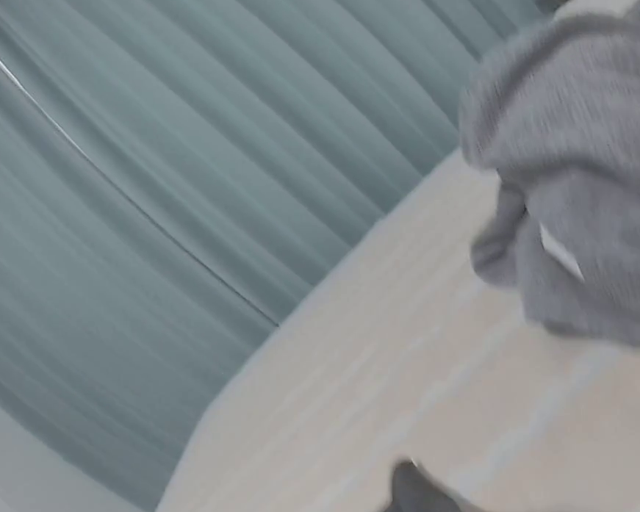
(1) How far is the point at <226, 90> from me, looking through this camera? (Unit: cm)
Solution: ~134.8 cm
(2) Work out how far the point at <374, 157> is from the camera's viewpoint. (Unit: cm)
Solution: ~133.4 cm
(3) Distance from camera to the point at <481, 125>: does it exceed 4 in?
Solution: yep
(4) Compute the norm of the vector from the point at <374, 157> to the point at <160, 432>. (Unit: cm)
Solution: ~163.6 cm
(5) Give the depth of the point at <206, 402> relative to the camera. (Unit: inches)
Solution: ~67.5 in
